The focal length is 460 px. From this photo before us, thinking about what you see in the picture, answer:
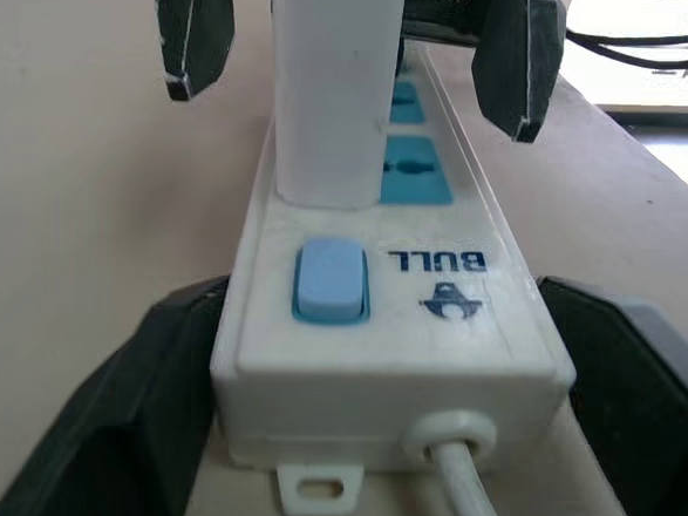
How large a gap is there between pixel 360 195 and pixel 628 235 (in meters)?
0.10

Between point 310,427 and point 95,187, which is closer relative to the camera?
point 310,427

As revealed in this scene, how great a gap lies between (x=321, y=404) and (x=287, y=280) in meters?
0.02

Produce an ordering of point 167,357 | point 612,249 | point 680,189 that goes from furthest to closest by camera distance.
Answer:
point 680,189 > point 612,249 > point 167,357

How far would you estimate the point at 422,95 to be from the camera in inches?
5.88

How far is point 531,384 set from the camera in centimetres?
7.2

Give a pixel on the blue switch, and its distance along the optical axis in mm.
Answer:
[332,282], 80 mm

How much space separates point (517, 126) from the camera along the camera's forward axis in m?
0.10

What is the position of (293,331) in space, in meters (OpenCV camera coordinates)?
(-0.008, 0.012, 0.076)

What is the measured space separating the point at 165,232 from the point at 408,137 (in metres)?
0.08

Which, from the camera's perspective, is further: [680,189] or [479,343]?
[680,189]

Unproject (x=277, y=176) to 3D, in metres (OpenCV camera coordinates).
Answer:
(-0.015, -0.018, 0.103)

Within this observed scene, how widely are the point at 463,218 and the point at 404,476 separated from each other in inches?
2.17

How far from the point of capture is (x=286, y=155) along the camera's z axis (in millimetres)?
97

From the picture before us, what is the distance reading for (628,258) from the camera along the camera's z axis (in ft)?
0.47

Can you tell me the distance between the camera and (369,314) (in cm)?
7.9

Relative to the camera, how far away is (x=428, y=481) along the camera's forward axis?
9.1cm

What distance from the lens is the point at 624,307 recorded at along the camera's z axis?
0.252 ft
